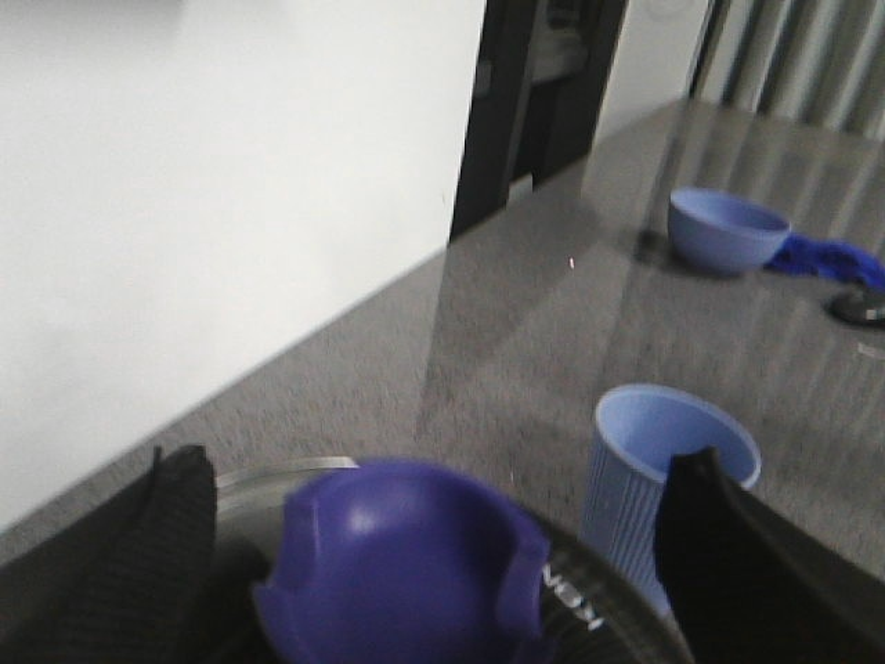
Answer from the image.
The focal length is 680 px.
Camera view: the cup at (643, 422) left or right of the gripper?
Looks like right.
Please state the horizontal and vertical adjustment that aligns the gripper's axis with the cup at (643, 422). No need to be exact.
It's 0.12m to the right and 0.13m down.
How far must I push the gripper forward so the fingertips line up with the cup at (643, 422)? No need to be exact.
Approx. 0.24m.
